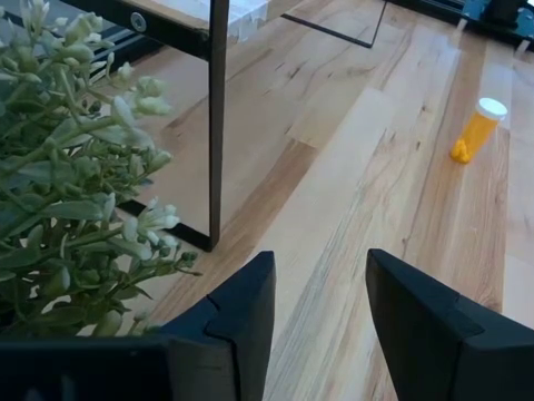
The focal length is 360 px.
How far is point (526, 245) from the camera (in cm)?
30.2
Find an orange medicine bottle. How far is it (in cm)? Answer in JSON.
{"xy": [490, 113], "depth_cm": 31.9}
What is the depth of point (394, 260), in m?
0.097
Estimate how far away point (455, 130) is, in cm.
40.2
